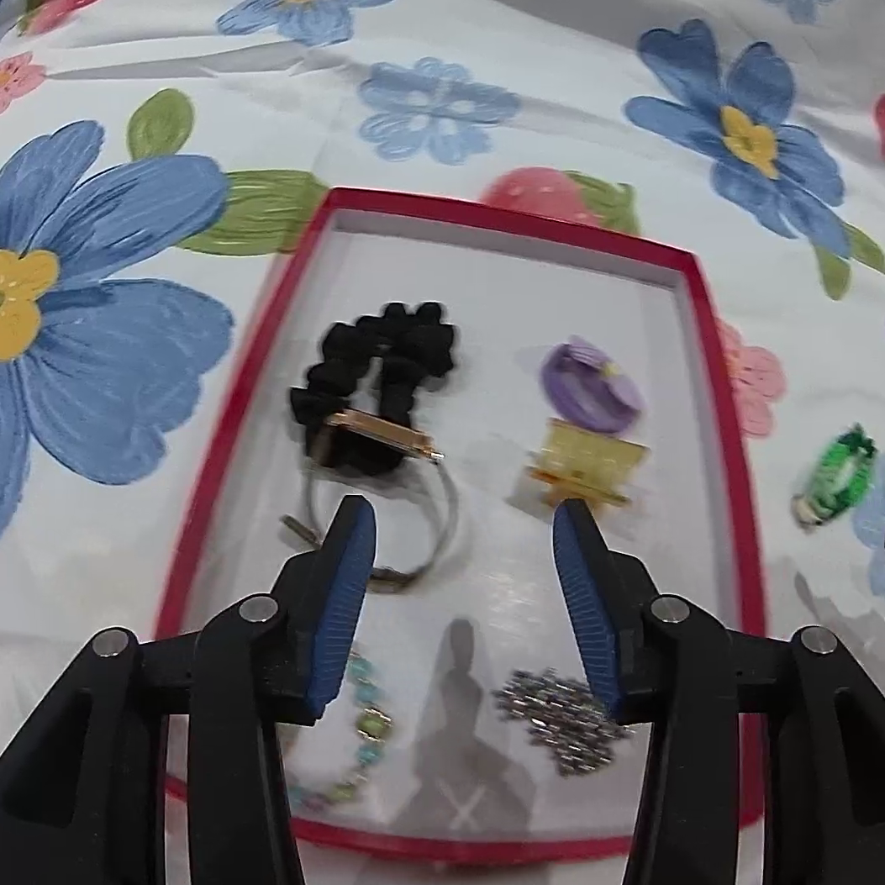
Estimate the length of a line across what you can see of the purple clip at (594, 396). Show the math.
Real span ≈ 5.0 cm
Edge pixels: (550, 353), (627, 428)
Apparent span = √((627 - 550)² + (428 - 353)²) = 107 px
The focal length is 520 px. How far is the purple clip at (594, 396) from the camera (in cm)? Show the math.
Depth = focal length · real span / apparent span = 520 · 5.0 / 107 = 24.3 cm
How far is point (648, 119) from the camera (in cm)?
38.0
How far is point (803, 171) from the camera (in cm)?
42.8
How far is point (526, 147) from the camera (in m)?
0.330
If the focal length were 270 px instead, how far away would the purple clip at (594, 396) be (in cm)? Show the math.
Depth = focal length · real span / apparent span = 270 · 5.0 / 107 = 12.6 cm
